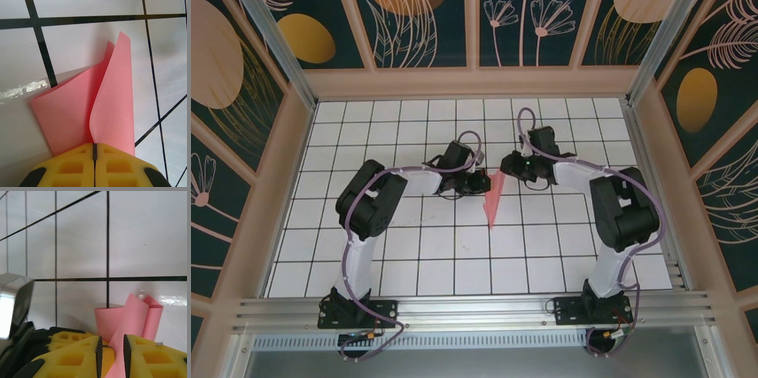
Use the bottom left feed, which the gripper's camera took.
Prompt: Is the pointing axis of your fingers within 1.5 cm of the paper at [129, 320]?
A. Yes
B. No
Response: B

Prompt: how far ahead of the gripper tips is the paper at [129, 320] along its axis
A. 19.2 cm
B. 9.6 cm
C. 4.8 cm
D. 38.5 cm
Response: C

